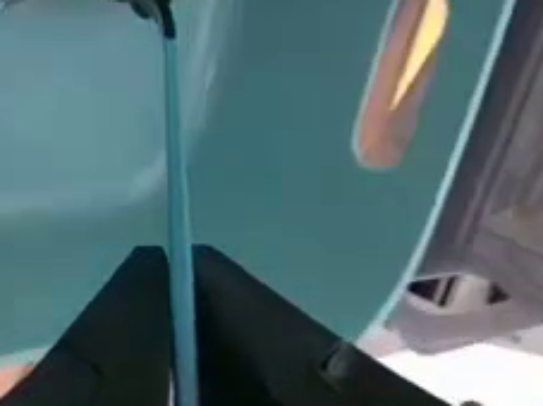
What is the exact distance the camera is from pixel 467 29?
7.60 inches

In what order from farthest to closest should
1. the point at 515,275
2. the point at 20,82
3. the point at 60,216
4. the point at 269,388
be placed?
1. the point at 515,275
2. the point at 60,216
3. the point at 20,82
4. the point at 269,388

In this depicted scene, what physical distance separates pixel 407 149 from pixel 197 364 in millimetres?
127

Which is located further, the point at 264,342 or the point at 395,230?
the point at 395,230

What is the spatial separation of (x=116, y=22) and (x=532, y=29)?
0.631ft

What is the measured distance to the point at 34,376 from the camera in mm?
66

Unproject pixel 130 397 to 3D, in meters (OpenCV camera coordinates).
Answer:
(-0.012, 0.016, 0.064)

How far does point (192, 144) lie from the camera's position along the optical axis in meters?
0.237

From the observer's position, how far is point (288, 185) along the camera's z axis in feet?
0.726

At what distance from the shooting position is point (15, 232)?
0.201 meters

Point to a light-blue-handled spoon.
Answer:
(175, 163)

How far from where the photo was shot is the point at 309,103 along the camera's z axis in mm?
218

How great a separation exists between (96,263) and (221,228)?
4.0cm

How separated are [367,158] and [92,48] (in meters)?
0.078

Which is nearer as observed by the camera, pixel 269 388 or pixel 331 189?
pixel 269 388

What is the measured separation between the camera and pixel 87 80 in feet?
0.680

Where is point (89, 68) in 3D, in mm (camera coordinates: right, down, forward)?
(-49, -37, 206)

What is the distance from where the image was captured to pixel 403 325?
0.895 ft
